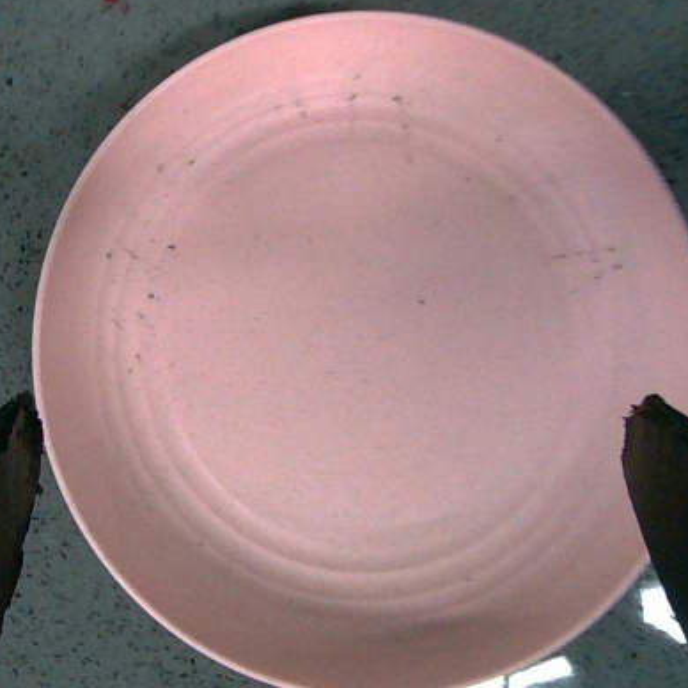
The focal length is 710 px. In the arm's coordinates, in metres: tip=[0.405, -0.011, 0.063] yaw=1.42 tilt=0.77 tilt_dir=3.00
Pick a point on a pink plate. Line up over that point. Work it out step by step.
Pink plate: at (371, 279)
Going straight down, the gripper lands at: (287, 437)
Offset right in the picture ≈ 0.030 m
Offset up in the picture ≈ 0.056 m
Picture right, in the arm's axes = (cos(yaw), sin(yaw)) = (cos(1.42), sin(1.42)) = (0.150, 0.989)
Picture up, in the arm's axes = (-sin(yaw), cos(yaw)) = (-0.989, 0.150)
Move = offset right × picture right + offset up × picture up = 0.030 × (0.150, 0.989) + 0.056 × (-0.989, 0.150) = (-0.051, 0.038) m
Target = tip + move = (0.405, -0.011) + (-0.051, 0.038) = (0.354, 0.027) m
Distance to move = √((-0.051)² + 0.038²) = 0.064 m
Lined up already (within 0.02 m)? 0.064 ≥ 0.02, so no
